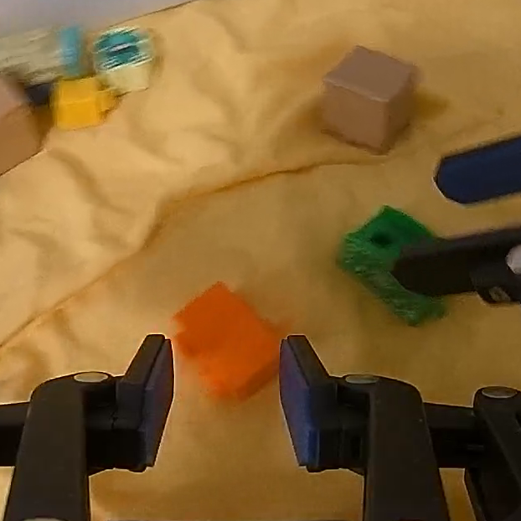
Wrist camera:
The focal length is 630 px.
<question>If the arm picks up the green brick near (377, 251) and sets it down on the orange brick near (230, 352), is its sideways motion in the image leftward? Format: JSON</question>
<answer>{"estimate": "yes"}</answer>
<question>If the picture were mirrored top-to-bottom, would the green brick near (377, 251) then sit nearer the bottom edge than the orange brick near (230, 352)? Format: JSON</question>
<answer>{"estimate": "yes"}</answer>
<question>If something were placed exactly halfway between the orange brick near (230, 352) and the green brick near (377, 251), would it appear to the right of the orange brick near (230, 352)? Format: JSON</question>
<answer>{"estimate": "yes"}</answer>
